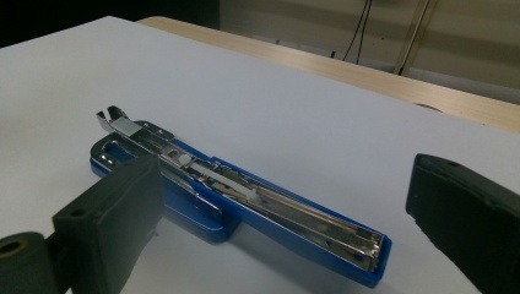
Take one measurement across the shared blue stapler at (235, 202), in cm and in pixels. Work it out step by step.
Actual span ≈ 4.6 cm
Edge pixels: (217, 241), (249, 174)
Span in pixels = √((249 − 217)² + (241 − 174)²) = 74 px
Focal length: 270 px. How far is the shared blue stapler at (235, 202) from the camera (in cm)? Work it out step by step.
Distance from the camera = focal length × actual span ÷ span in pixels = 270 × 4.6 ÷ 74 = 16.8 cm
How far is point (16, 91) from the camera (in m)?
0.296
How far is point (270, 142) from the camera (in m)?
0.233
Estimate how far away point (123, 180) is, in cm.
7.2
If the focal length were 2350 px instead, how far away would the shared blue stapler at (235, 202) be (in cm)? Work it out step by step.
Distance from the camera = focal length × actual span ÷ span in pixels = 2350 × 4.6 ÷ 74 = 146.1 cm
